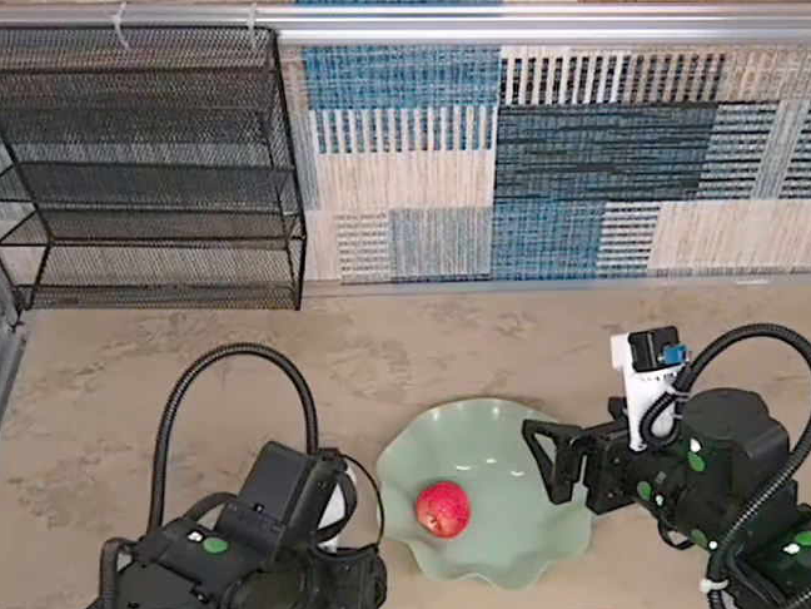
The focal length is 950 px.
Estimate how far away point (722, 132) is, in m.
1.112
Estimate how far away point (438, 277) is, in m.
1.263
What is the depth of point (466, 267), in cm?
125.9
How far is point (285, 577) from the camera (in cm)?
65.2
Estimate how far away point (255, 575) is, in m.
0.614
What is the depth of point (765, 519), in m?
0.646
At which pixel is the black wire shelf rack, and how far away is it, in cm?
(112, 168), 112.9 cm
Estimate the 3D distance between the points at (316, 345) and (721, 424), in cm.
64.9
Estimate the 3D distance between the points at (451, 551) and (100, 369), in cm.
49.8
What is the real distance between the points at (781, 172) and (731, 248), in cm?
12.3
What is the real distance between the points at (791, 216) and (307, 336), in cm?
63.3
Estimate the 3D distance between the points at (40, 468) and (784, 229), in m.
0.950
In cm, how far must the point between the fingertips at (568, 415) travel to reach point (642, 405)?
11.4
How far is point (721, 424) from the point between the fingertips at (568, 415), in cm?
21.1
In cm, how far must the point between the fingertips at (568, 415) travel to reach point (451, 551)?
22.9
